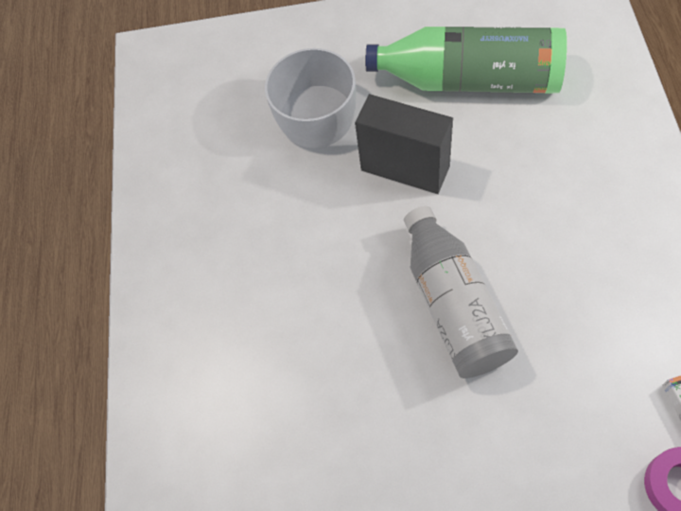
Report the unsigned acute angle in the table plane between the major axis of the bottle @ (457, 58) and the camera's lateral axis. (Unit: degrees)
6
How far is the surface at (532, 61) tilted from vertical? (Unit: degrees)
49
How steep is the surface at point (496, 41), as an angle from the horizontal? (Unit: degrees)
6
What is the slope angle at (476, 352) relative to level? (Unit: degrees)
23
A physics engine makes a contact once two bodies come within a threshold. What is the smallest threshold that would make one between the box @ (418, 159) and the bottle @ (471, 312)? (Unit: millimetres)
34
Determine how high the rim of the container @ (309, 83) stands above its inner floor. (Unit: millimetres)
54
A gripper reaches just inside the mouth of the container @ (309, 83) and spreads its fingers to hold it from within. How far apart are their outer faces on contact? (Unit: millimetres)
91
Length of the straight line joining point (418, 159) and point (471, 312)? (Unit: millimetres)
168
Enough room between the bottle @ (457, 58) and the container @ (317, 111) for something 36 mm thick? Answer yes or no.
no
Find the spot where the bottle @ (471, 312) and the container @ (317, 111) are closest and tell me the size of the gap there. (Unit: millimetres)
130
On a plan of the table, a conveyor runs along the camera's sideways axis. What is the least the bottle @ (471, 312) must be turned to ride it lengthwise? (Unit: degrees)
70
